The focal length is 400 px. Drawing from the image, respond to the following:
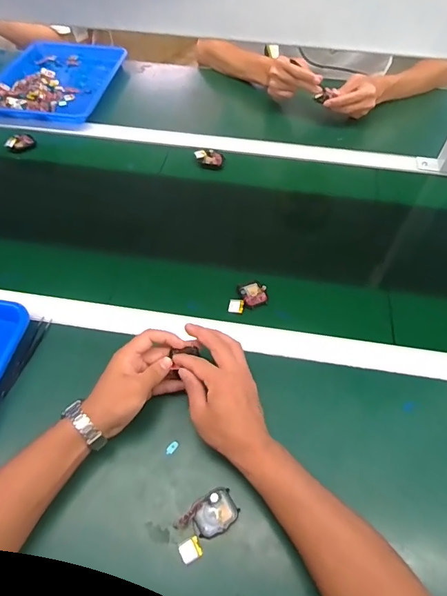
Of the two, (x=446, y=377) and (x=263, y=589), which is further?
(x=446, y=377)

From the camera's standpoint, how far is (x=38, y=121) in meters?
0.82

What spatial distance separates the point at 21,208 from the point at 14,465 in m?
1.01

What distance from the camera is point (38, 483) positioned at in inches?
15.68

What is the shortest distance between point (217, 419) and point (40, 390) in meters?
0.27

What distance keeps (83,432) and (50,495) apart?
0.221ft

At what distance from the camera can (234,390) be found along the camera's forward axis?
16.59 inches

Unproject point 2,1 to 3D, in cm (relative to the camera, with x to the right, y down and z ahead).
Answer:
(-15.9, -21.3, 29.0)

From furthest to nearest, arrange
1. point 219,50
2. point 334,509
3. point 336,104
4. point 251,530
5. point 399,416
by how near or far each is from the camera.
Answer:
point 219,50, point 336,104, point 399,416, point 251,530, point 334,509

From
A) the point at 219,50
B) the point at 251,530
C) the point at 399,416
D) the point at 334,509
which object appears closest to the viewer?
the point at 334,509

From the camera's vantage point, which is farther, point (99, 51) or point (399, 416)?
point (99, 51)

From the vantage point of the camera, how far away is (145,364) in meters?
0.47

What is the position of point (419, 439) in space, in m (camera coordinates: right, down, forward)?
(0.237, 0.172, 0.491)

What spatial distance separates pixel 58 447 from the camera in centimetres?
41.1

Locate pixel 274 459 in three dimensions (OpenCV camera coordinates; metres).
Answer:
(0.050, 0.159, 0.397)

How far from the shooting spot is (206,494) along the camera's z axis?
0.43 m

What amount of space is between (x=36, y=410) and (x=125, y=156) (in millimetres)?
485

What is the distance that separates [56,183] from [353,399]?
1081 mm

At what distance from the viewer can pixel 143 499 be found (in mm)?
437

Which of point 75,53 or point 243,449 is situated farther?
point 75,53

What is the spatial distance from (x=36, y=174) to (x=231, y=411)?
41.91 inches

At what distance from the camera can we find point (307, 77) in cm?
79.4

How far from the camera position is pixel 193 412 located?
433 mm
